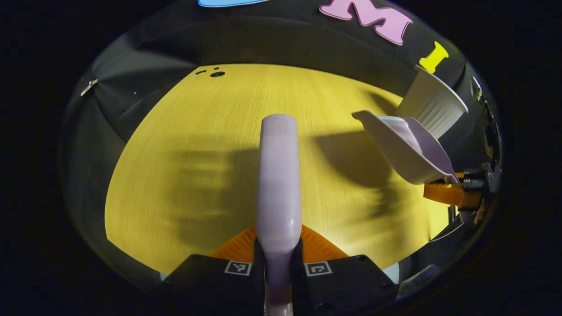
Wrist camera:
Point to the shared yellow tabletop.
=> <203, 142>
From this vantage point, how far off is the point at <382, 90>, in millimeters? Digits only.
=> 497
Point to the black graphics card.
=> No black graphics card in view
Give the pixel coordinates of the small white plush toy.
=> Can't see any small white plush toy
